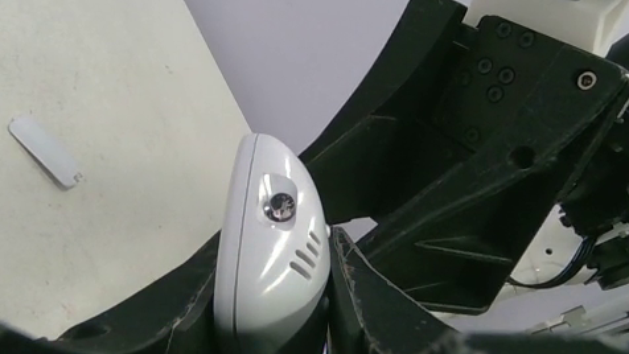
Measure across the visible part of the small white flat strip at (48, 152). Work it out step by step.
Actual size: about 6.2 cm
Edge pixels: (16, 118), (76, 181)
Size in pixels = sqrt((76 - 16)^2 + (181 - 118)^2) = 87 px
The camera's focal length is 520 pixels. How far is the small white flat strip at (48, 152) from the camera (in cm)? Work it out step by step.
Depth = focal length * actual size / size in pixels = 520 * 6.2 / 87 = 37.1 cm
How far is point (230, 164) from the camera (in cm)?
69.7
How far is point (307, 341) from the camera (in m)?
0.10
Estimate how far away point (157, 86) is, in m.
0.60
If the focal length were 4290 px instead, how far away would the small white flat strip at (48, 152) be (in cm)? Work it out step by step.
Depth = focal length * actual size / size in pixels = 4290 * 6.2 / 87 = 305.7 cm
